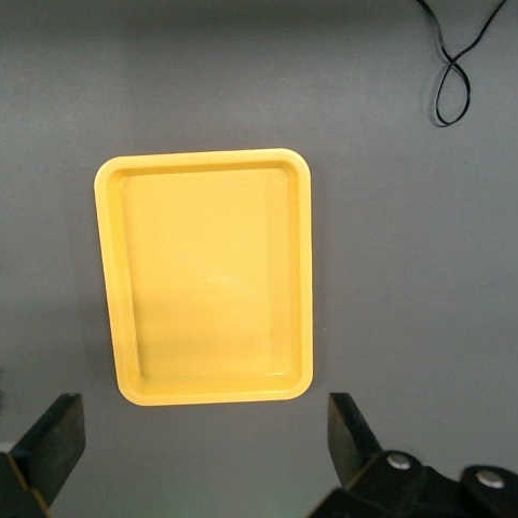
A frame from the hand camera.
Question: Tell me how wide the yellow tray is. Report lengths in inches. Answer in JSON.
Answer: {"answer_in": 10.3}

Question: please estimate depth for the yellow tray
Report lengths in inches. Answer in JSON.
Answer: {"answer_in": 21.6}

